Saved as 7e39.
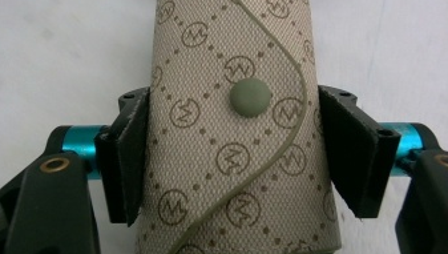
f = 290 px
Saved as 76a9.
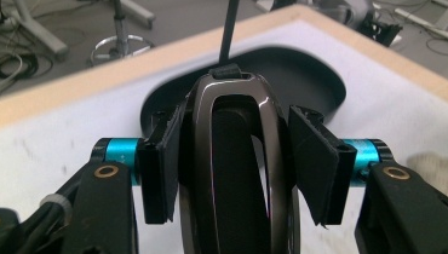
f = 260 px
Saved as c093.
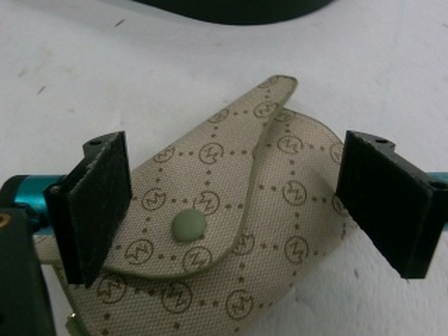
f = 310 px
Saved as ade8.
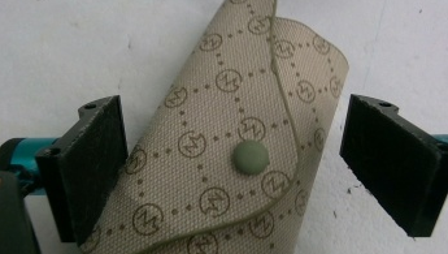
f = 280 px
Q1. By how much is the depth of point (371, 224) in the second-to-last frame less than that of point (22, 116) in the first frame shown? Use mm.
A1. 36 mm

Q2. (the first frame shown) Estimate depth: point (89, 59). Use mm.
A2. ~130 mm

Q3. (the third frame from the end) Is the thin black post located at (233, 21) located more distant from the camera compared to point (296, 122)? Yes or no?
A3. yes

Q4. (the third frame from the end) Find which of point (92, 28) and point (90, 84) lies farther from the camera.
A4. point (92, 28)

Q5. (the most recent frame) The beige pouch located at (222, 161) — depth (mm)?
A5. ~84 mm

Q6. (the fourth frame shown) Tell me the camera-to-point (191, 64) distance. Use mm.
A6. ~97 mm

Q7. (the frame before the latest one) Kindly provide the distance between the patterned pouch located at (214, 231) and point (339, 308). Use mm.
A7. ~52 mm

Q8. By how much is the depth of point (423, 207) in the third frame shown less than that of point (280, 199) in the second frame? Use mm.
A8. 29 mm

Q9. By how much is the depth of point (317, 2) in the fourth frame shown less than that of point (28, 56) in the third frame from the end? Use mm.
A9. 1152 mm

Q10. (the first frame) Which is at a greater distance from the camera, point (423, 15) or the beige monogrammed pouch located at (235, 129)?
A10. point (423, 15)

